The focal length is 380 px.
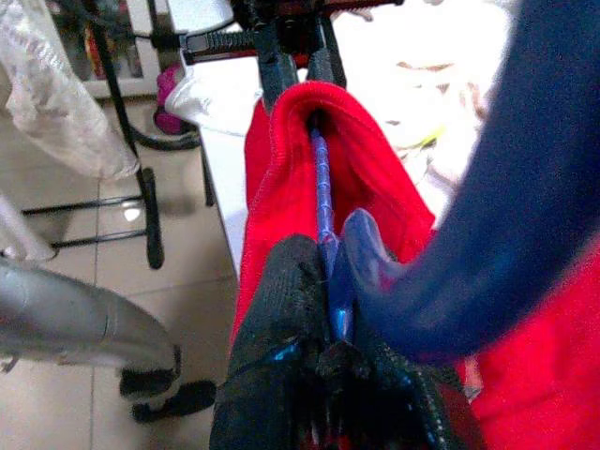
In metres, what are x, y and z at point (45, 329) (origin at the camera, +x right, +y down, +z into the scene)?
(-0.255, 0.109, 0.375)

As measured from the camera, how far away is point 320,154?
129mm

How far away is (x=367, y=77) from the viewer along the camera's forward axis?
40.2cm

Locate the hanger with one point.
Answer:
[322,202]

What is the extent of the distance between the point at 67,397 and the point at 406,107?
0.921 m

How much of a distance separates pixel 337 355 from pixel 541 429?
0.681 feet

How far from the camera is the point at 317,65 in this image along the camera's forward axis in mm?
163

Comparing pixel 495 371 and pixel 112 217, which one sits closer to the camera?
pixel 495 371

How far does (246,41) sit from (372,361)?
17.4 centimetres

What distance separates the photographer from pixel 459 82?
0.379 m

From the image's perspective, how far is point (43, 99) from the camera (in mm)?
657

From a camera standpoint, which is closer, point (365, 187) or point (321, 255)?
point (321, 255)

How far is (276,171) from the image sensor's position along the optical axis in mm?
126

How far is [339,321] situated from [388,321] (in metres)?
0.011

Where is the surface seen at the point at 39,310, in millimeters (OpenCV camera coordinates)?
(-257, 89, 370)

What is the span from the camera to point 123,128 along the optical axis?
0.890 m

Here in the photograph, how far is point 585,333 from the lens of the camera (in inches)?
8.67

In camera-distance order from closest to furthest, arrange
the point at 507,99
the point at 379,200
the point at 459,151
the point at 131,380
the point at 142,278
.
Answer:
the point at 507,99
the point at 379,200
the point at 459,151
the point at 131,380
the point at 142,278
